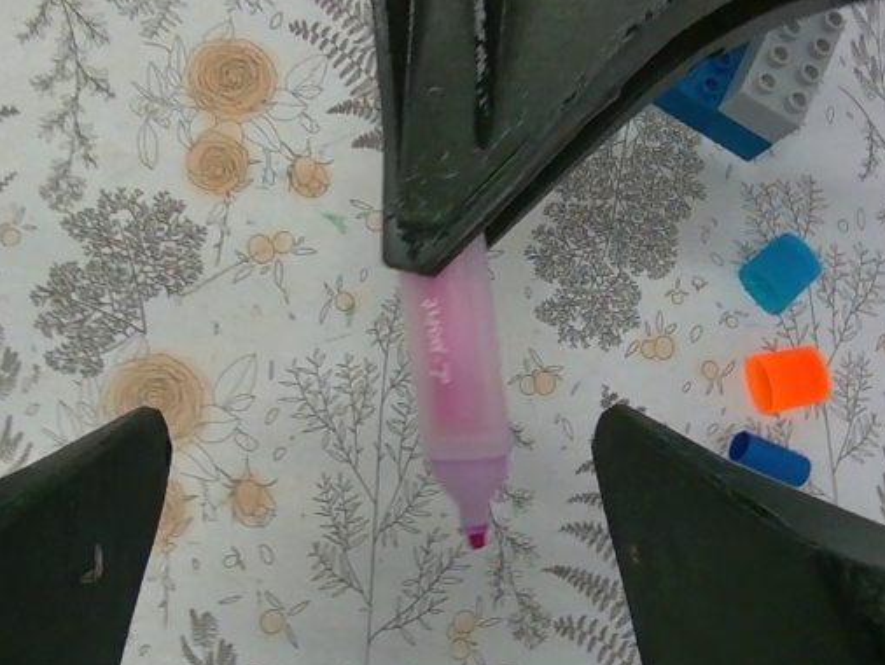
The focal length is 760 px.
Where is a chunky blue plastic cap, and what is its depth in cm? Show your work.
Location: (780, 273)
Opposite edges: (753, 298), (807, 244)
Apparent span = √((807 − 753)² + (298 − 244)²) = 76 px
True span ≈ 3.5 cm
Depth = focal length × true span / apparent span = 760 × 3.5 / 76 = 35.0 cm
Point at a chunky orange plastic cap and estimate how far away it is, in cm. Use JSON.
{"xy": [789, 380], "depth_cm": 33.6}
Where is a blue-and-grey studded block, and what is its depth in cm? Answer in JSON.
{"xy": [754, 77], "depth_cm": 33.3}
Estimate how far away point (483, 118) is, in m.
0.163
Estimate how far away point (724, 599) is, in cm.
9.2
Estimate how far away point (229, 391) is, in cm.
31.0
